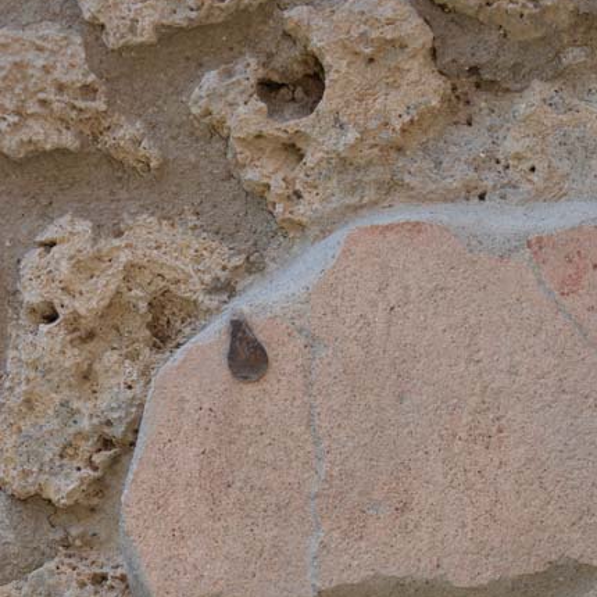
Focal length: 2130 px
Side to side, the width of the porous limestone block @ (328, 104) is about 0.13 m.
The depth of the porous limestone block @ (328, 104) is 1.22 m.
